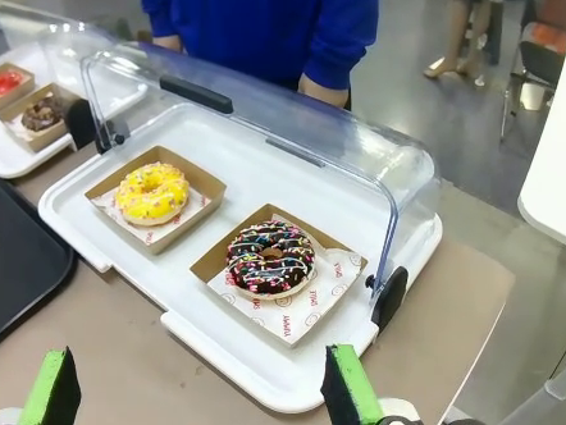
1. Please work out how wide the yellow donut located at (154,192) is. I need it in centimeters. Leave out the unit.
8.8
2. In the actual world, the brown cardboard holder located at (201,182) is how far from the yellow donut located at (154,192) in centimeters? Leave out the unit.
6.5
